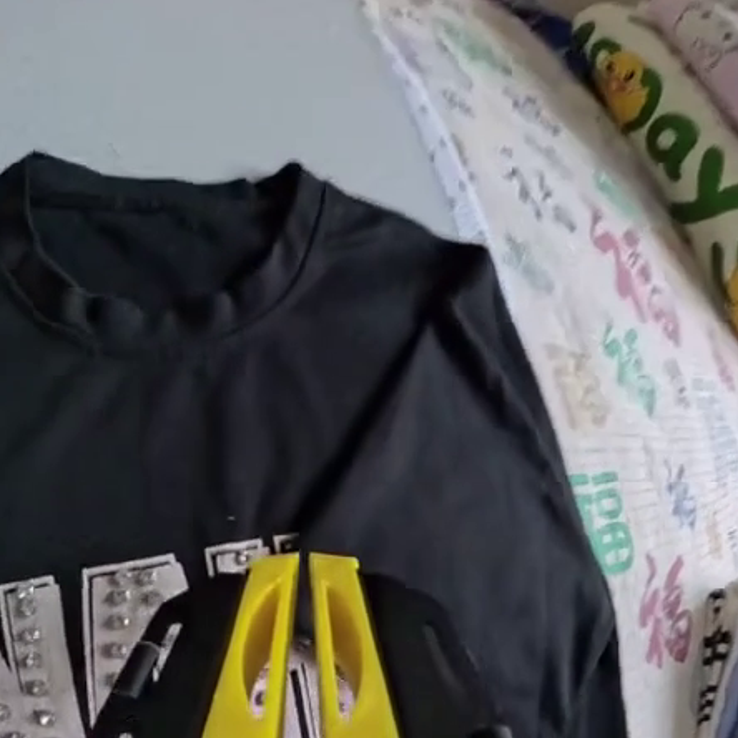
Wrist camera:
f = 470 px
Compute the depth of point (388, 447) in camera coordinates.
A: 18.4 cm
B: 12.8 cm
C: 26.5 cm
D: 38.1 cm

C: 26.5 cm

point (319, 479) vs point (55, 642), which is further away
A: point (319, 479)
B: point (55, 642)

A: point (319, 479)

Say the depth of point (211, 329).
A: 49.2 cm
B: 24.9 cm

B: 24.9 cm

So is point (24, 441) further from the camera than 9.6 cm, would you say?
A: No
B: Yes

B: Yes

Estimate how far from the lens point (65, 218) is.
A: 11.6 cm
B: 24.2 cm
C: 104.5 cm
D: 50.3 cm

B: 24.2 cm

Between point (24, 441) and point (388, 447), how far is it?
A: 11.0 cm
B: 32.8 cm
C: 56.6 cm
D: 19.0 cm

D: 19.0 cm

How distant is point (65, 218) from point (55, 642)?
A: 12.7 cm
B: 23.2 cm

B: 23.2 cm

How far is point (211, 329) located from point (319, 479)?
A: 15.1 cm
B: 22.8 cm
C: 6.6 cm
D: 9.9 cm

D: 9.9 cm

